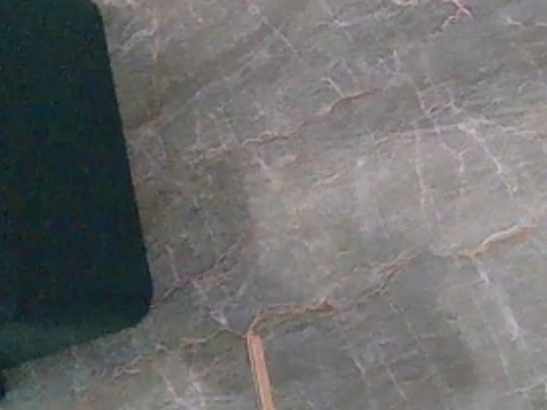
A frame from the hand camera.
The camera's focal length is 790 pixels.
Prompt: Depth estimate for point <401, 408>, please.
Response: Estimated at 21.4 centimetres.

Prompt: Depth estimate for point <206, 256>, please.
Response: Estimated at 25.2 centimetres.

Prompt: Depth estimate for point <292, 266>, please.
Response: Estimated at 23.7 centimetres.

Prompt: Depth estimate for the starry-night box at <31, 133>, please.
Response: Estimated at 23.2 centimetres.

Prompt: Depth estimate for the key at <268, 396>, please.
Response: Estimated at 23.1 centimetres.

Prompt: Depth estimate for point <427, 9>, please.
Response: Estimated at 22.6 centimetres.

